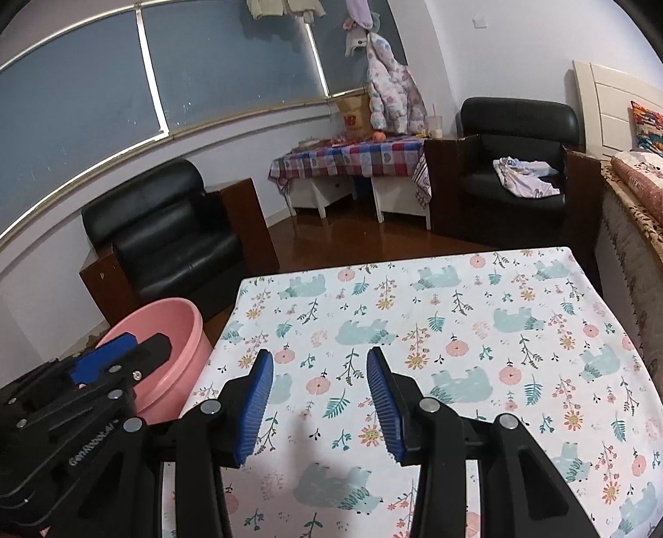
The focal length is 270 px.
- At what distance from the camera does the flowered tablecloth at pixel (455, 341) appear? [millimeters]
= 245
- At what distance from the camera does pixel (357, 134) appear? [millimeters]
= 1775
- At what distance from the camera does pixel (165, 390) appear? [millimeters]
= 218
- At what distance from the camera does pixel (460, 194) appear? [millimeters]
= 1194
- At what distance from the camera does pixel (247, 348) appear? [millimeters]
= 298
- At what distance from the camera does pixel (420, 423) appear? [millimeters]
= 70
